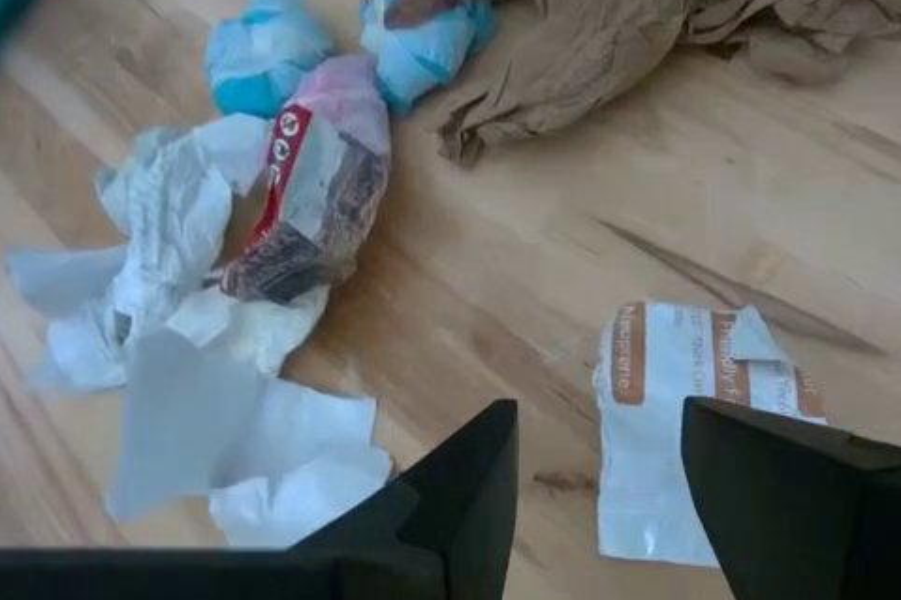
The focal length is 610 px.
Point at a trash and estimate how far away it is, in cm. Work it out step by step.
Pixel: (269, 46)
Endpoints: (215, 101), (307, 9)
Span in the image = √((307 − 215)² + (101 − 9)²) = 130 px
Actual span ≈ 5.4 cm
Depth = focal length × actual span ÷ span in the image = 610 × 5.4 ÷ 130 = 25.3 cm
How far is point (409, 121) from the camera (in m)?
0.251
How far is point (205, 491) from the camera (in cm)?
22.6
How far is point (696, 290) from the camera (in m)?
0.201
